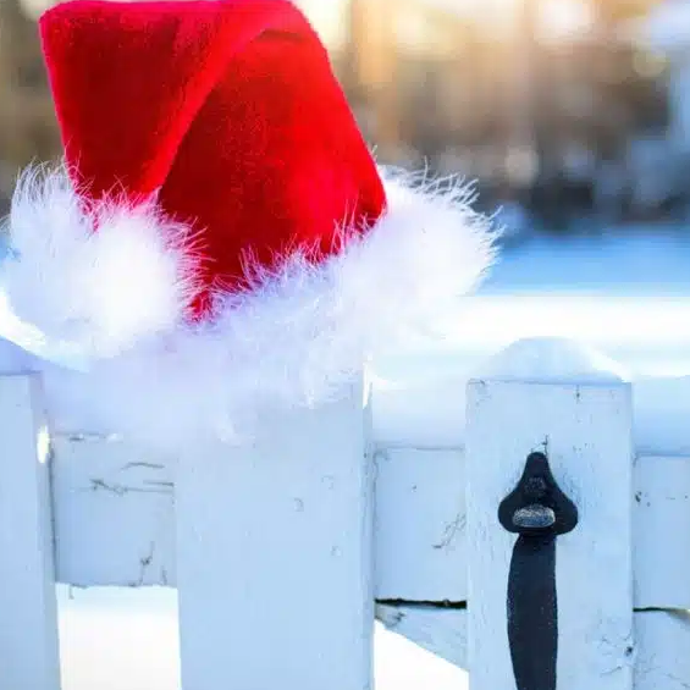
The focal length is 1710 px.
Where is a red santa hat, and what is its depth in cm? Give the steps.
Position in the image: (221, 216)
Opposite edges: (40, 36), (363, 358)
Span in pixels = sqrt((363 - 40)^2 + (358 - 36)^2) = 456 px
Physical span: about 23.8 cm
Depth = focal length * physical span / span in pixels = 1710 * 23.8 / 456 = 89.2 cm
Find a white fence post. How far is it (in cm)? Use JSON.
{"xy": [280, 568], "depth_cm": 92.3}
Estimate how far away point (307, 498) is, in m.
0.91
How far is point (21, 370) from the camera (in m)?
0.93
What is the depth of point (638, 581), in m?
0.90
